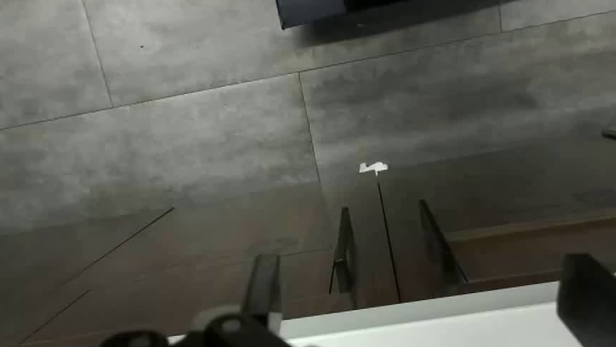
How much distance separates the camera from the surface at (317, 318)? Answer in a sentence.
From the lens, the surface at (317, 318) is about 450 millimetres away.
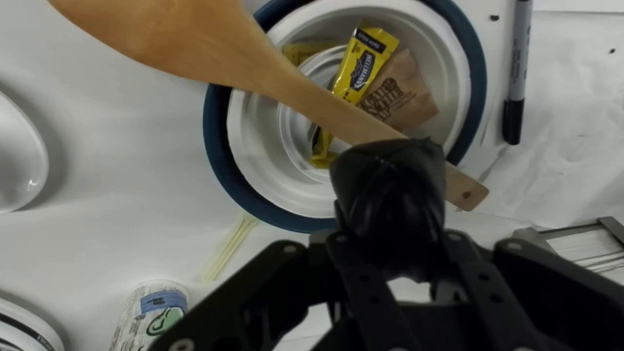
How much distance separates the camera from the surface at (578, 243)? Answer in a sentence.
From the lens, the surface at (578, 243) is about 421 millimetres away.
